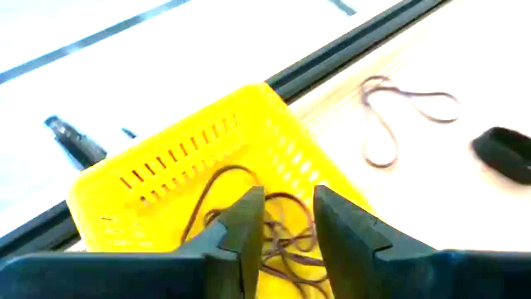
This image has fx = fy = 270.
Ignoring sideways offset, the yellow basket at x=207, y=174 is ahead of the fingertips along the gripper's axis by 7.0 cm.
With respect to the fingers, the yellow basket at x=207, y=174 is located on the left.
